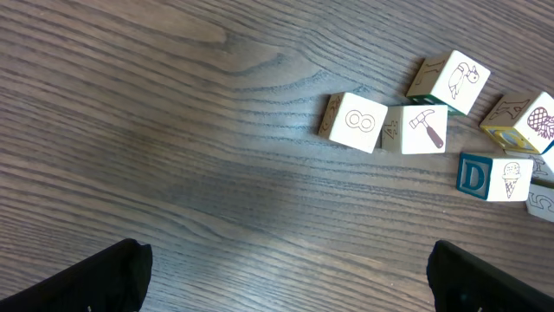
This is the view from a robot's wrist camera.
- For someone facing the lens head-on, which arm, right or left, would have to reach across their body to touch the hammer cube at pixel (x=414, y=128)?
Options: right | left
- right
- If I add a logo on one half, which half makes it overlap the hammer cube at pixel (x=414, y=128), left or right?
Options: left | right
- right
